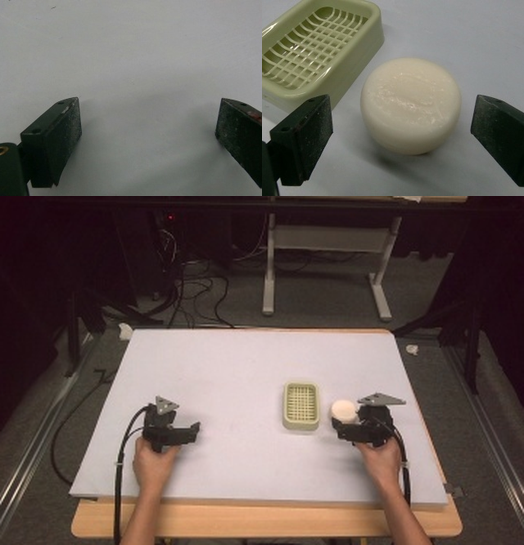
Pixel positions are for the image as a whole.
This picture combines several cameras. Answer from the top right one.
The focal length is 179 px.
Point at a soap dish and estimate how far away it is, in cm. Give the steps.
Location: (309, 51)
Endpoints: (281, 16), (352, 84)
Size in the image = sqrt((352 - 281)^2 + (84 - 16)^2) = 98 px
Real size: about 9.2 cm
Depth = focal length * real size / size in the image = 179 * 9.2 / 98 = 16.8 cm
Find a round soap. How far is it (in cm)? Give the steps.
Location: (411, 104)
Endpoints: (361, 106), (460, 106)
Size in the image = 460 - 361 = 99 px
Real size: about 6.0 cm
Depth = focal length * real size / size in the image = 179 * 6.0 / 99 = 10.8 cm
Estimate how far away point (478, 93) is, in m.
0.151
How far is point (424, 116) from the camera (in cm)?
10.2
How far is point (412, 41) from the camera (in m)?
0.187
